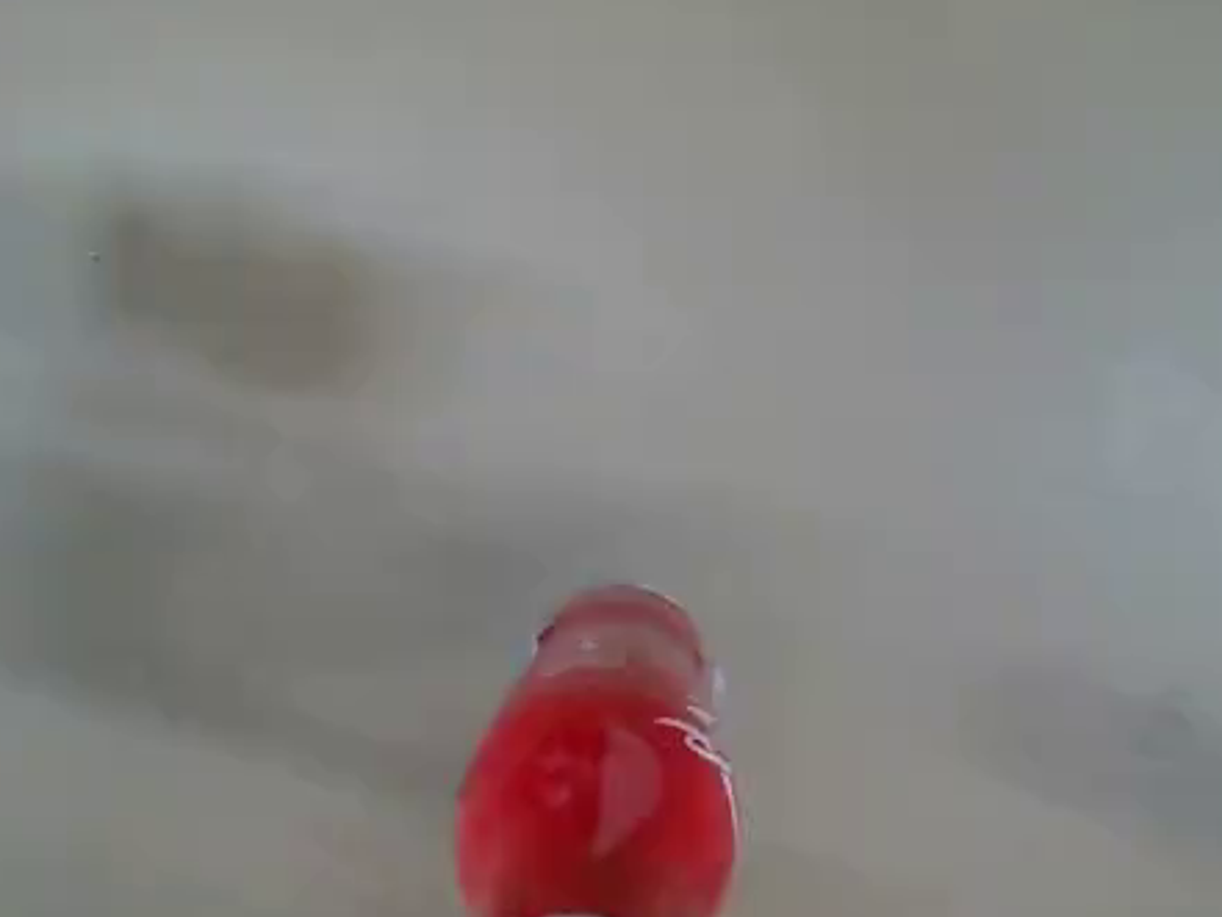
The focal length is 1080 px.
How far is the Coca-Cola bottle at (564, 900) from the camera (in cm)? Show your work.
Physical size ≈ 4.1 cm
Edges: (464, 898), (721, 904)
Size in the image = sqrt((721 - 464)^2 + (904 - 898)^2) = 257 px
Depth = focal length * physical size / size in the image = 1080 * 4.1 / 257 = 17.2 cm
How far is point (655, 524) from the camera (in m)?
0.507
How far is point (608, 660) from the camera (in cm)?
20.6
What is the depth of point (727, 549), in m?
0.499
